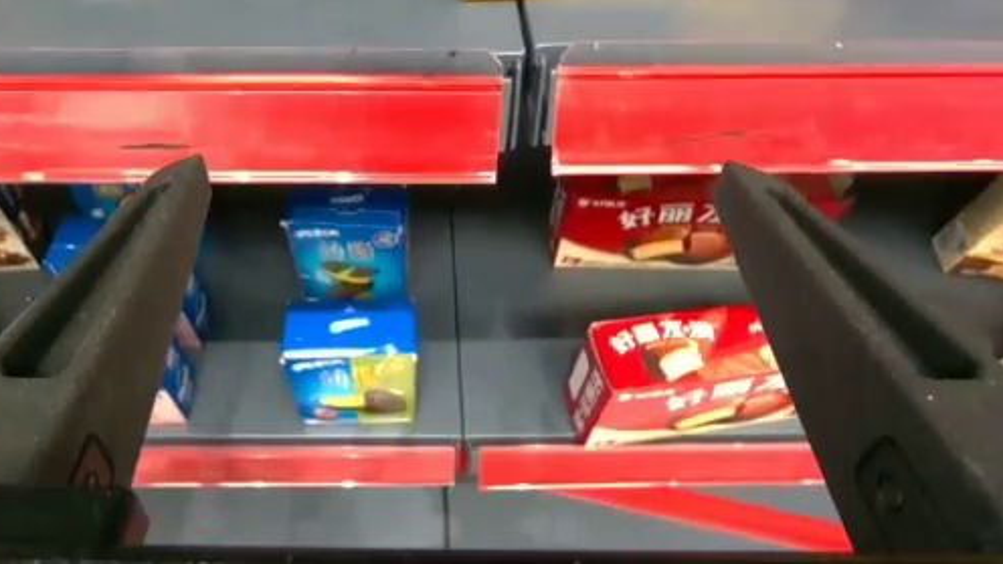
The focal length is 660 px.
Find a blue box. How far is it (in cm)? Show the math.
Position in the image: (348, 221)
Endpoints: (290, 244), (405, 244)
Span in pixels = 405 − 290 = 115 px
Actual span ≈ 9.8 cm
Distance from the camera = focal length × actual span / span in pixels = 660 × 9.8 / 115 = 56.2 cm
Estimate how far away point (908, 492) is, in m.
0.07
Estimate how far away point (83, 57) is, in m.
0.24
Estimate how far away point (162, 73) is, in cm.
23.8
